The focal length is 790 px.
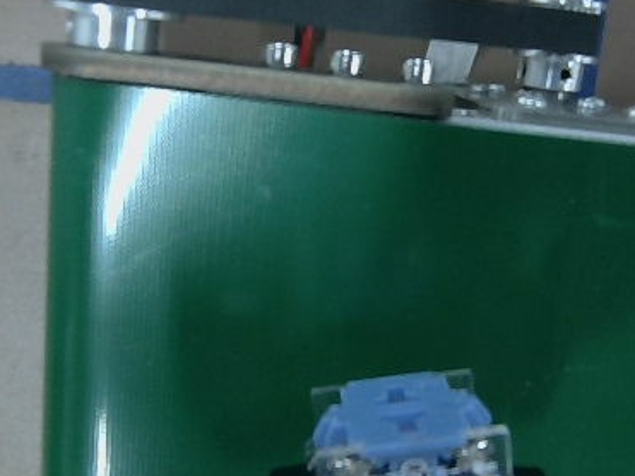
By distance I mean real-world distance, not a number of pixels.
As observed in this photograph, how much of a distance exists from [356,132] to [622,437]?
94mm

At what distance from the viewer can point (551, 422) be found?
179 mm

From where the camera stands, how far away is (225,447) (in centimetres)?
17.6

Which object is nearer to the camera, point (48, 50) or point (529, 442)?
point (48, 50)

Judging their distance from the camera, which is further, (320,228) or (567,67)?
(567,67)

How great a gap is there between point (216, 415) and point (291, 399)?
0.66 inches

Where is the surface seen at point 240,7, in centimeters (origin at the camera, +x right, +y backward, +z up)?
(-1.5, -15.9, 4.6)

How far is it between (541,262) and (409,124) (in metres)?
0.04

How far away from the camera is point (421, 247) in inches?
6.55

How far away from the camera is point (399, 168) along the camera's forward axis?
0.16 meters

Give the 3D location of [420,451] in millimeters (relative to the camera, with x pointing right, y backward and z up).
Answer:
(18, -135, -36)

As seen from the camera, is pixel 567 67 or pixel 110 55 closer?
pixel 110 55

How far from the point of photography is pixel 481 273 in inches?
6.64

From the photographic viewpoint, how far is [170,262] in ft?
0.54

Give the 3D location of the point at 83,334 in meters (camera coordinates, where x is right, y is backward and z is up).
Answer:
(-0.049, -0.168, -0.020)

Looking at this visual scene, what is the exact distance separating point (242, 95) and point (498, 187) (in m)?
0.06

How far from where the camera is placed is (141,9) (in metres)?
0.15

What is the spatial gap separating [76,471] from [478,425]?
0.09 metres

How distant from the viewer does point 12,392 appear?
0.25m

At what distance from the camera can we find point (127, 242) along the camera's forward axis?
0.16 meters

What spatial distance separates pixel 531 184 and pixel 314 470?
7.3cm
